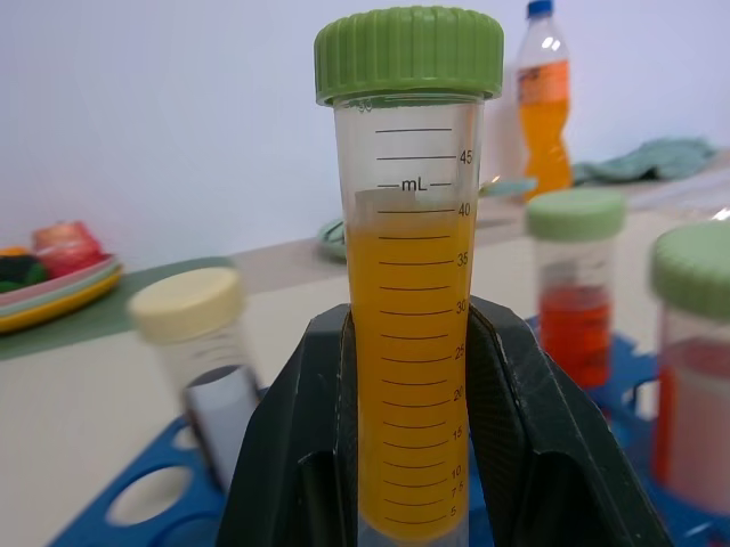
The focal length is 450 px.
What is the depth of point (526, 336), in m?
0.075
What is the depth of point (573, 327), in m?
0.175
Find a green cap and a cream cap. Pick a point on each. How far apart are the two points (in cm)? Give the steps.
Green cap: pixel (435, 48), depth ≈ 6.8 cm
Cream cap: pixel (188, 304), depth ≈ 13.4 cm
Offset across the image ≈ 7.7 cm
Depth offset = 13.4 - 6.8 = 6.6 cm
Straight-line distance = sqrt(offset across the image^2 + depth offset^2) = sqrt(7.7^2 + 6.6^2) = 10.1 cm
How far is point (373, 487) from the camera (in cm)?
10.0
